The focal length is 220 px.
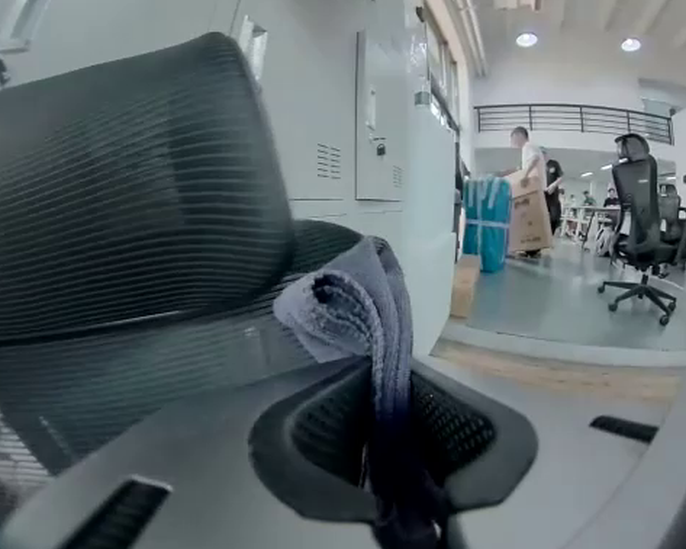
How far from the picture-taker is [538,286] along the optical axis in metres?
1.447

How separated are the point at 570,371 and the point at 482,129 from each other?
21.942 feet

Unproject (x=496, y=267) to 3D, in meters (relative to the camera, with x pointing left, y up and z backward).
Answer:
(-1.528, 0.038, -1.878)

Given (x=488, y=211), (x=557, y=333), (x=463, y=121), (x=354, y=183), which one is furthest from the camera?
(x=463, y=121)

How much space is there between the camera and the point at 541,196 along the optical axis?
1755mm

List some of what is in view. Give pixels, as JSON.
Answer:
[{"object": "grey cloth", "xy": [351, 304]}]

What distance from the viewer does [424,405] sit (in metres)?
0.081

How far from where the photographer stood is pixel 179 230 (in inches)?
3.39

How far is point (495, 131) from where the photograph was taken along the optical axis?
4.465 m

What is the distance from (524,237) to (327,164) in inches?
106.51

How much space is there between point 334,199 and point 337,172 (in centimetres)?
5.6

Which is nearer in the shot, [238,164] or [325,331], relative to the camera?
[238,164]

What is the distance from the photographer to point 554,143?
11.776ft

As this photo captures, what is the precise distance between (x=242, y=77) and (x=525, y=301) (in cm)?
185.0

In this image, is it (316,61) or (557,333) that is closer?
(316,61)

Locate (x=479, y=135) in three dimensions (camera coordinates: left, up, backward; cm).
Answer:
(-378.2, 395.5, -477.0)

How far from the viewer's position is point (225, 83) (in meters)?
0.072

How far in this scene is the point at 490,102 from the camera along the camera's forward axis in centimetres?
415.4
